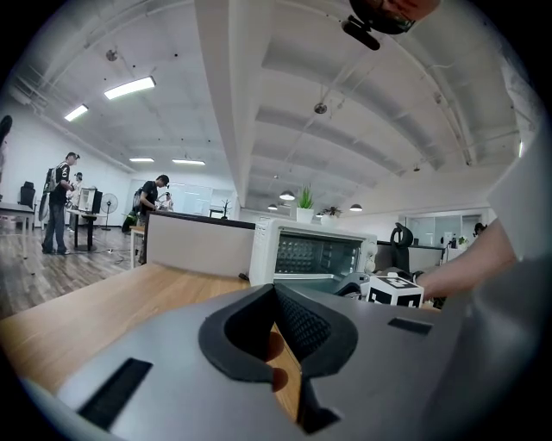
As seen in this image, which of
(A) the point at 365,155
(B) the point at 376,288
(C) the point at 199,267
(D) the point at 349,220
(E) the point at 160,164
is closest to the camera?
(B) the point at 376,288

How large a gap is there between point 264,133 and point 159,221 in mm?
3600

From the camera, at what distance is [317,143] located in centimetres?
329.8

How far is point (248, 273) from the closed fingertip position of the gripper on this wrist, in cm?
51.0

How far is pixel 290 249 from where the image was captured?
58.1 cm

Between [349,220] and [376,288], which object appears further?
[349,220]

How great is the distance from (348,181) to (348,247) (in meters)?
5.620

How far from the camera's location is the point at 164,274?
412mm

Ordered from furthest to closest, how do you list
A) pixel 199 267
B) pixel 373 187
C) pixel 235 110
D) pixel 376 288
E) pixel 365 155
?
pixel 373 187 → pixel 365 155 → pixel 235 110 → pixel 199 267 → pixel 376 288

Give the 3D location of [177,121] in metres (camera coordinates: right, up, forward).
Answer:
(-2.612, 2.748, 2.584)

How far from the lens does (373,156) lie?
3.299 meters

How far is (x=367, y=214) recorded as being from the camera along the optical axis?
507.1 cm

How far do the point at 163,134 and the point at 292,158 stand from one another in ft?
14.289

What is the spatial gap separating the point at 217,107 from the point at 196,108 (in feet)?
7.787

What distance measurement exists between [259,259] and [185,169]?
5888mm

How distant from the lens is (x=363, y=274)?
213 millimetres

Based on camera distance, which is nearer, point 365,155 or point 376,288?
point 376,288

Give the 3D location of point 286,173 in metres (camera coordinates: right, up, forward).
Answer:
(0.581, 1.911, 5.005)

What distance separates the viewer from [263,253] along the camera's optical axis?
1.078 ft

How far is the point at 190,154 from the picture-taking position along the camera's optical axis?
409.8 cm

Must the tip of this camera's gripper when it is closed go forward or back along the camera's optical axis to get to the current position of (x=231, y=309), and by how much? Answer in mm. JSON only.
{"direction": "back", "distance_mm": 45}

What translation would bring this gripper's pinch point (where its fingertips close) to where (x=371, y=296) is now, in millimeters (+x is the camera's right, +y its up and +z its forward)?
(147, -65, 48)

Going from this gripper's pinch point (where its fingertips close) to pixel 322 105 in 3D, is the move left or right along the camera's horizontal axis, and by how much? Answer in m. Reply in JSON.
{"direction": "right", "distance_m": 0.719}

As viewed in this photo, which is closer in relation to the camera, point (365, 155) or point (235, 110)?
point (235, 110)

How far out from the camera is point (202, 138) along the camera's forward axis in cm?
339.5

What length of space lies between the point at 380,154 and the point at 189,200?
269.58 inches

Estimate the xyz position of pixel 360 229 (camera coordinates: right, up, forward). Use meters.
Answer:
(4.051, -0.383, 5.344)
